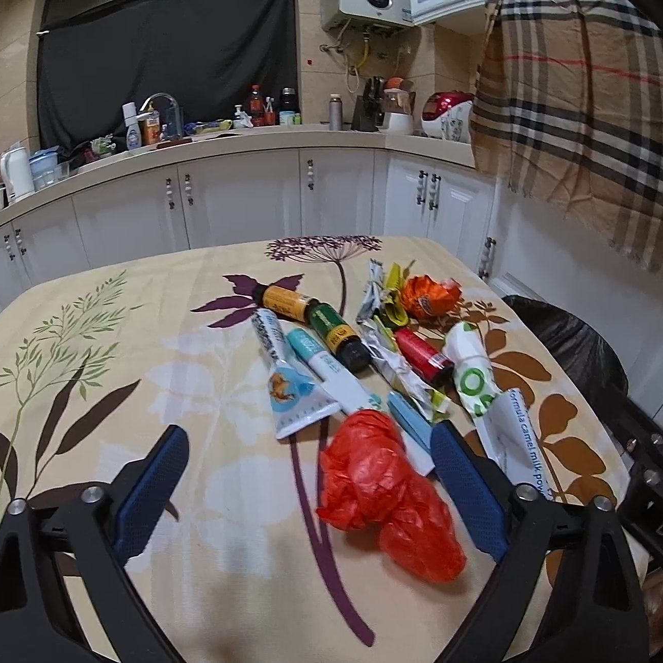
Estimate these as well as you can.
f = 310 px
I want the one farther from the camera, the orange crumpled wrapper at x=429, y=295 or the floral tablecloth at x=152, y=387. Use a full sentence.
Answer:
Between the orange crumpled wrapper at x=429, y=295 and the floral tablecloth at x=152, y=387, the greater distance from the camera belongs to the orange crumpled wrapper.
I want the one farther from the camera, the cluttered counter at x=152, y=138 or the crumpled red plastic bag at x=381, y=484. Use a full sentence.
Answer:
Between the cluttered counter at x=152, y=138 and the crumpled red plastic bag at x=381, y=484, the greater distance from the camera belongs to the cluttered counter.
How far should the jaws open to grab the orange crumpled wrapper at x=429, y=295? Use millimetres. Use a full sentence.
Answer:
From the image, the width of the orange crumpled wrapper at x=429, y=295 is estimated at 40 mm.
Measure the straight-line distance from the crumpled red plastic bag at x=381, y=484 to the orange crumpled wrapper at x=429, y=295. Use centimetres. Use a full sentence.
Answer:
distance from the crumpled red plastic bag at x=381, y=484 to the orange crumpled wrapper at x=429, y=295 is roughly 19.2 cm
